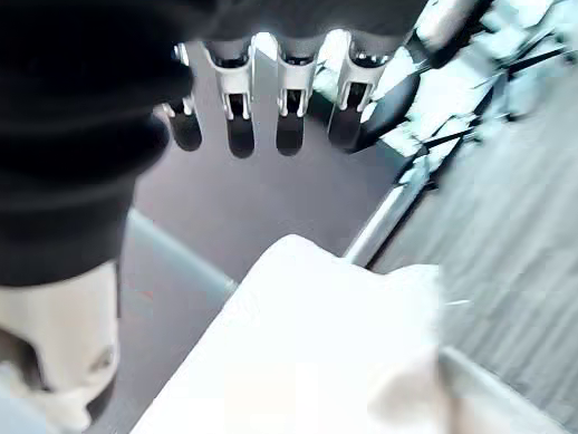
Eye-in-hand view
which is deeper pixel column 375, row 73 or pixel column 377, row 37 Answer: Pixel column 375, row 73.
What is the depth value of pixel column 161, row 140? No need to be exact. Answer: Estimated at 81 mm.
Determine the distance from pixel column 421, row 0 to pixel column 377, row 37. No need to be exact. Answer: About 12 mm, straight-line.
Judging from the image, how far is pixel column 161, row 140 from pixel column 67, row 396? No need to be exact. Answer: Roughly 97 mm in a straight line.
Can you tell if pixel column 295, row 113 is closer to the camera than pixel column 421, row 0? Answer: no
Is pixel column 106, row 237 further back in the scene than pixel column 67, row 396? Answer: no
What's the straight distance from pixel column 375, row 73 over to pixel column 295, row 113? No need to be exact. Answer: 59 mm
